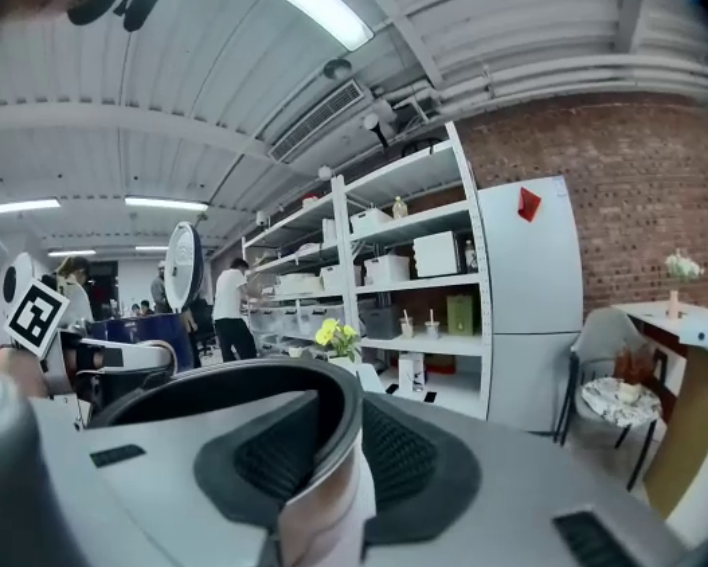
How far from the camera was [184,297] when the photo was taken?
0.445 meters

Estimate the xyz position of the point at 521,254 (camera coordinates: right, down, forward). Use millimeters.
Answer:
(907, -164, 928)

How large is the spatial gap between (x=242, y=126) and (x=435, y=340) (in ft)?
8.909

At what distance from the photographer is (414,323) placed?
1908 millimetres

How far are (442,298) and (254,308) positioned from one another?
7.601 ft

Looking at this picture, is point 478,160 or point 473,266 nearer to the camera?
point 473,266

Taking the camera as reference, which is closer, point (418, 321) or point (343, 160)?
point (418, 321)

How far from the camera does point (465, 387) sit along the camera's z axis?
4.299 ft

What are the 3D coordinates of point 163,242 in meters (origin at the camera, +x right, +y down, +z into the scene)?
(-4.699, -1.093, 3.786)

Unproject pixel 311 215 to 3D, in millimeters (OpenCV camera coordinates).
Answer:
(-439, -709, 2022)

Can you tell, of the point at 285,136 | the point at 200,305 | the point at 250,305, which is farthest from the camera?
the point at 200,305

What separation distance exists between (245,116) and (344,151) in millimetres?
1111

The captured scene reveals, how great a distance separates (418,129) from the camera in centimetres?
168.1

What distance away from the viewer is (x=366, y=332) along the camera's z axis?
1637 mm

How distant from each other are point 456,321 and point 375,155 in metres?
1.946

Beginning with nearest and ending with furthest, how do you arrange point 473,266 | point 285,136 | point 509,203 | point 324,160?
point 509,203, point 473,266, point 285,136, point 324,160

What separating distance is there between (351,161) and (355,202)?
0.660 m

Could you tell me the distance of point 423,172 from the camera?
1407mm

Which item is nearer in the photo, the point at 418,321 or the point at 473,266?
the point at 473,266

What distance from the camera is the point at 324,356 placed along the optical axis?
1.708 meters

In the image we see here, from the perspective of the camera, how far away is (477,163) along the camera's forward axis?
150.2 cm

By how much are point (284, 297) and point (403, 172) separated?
1.670 m

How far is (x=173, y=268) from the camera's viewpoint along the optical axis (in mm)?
510
